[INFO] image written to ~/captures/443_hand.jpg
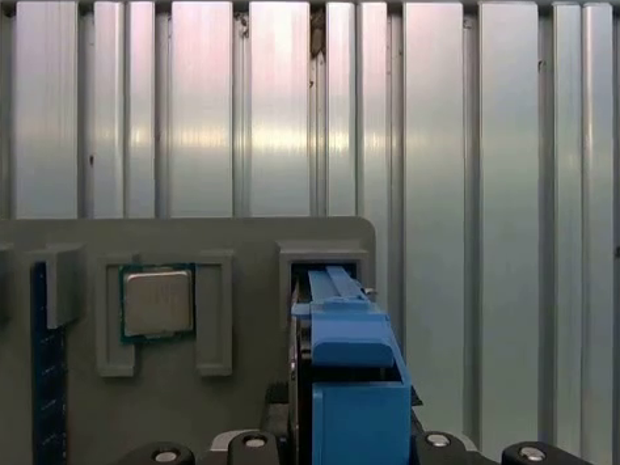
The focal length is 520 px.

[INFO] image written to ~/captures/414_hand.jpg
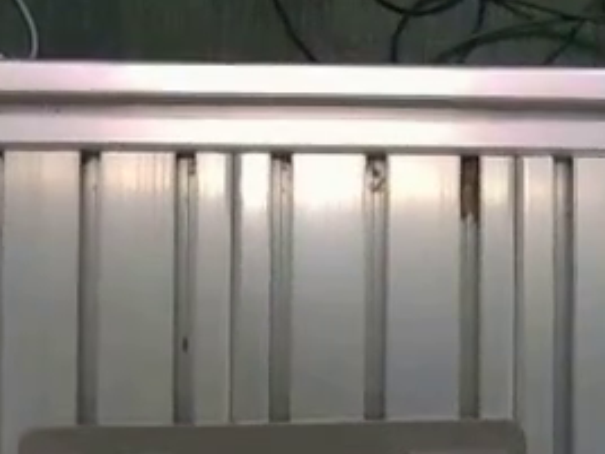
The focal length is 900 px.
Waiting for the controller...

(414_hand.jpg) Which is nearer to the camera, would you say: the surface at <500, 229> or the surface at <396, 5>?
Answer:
the surface at <500, 229>
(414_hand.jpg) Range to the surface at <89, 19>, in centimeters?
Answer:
123.2 centimeters
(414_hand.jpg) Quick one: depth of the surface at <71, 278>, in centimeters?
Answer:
37.7 centimeters
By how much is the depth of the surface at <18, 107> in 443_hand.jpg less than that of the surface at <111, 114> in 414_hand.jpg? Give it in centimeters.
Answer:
12.2 centimeters
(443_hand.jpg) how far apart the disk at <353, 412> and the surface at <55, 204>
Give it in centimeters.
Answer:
21.2 centimeters
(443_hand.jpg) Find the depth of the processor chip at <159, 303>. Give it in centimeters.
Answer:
25.1 centimeters
